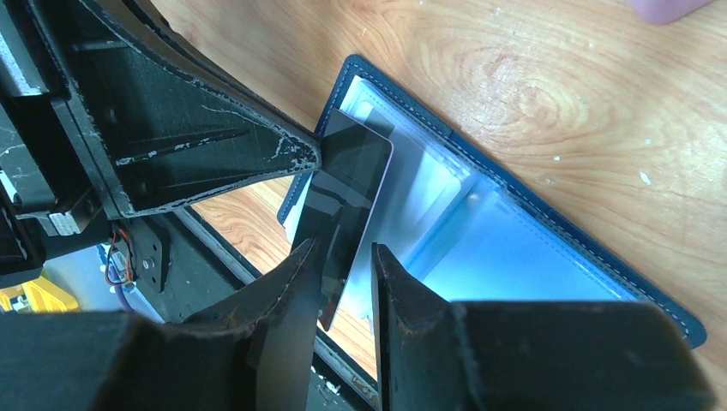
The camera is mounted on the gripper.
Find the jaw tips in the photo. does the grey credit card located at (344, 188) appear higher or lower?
higher
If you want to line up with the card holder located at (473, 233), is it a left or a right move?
right
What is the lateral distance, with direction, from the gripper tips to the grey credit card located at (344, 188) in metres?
left 0.001m
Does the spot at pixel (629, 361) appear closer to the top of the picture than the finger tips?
no
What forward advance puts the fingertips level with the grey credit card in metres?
0.027m
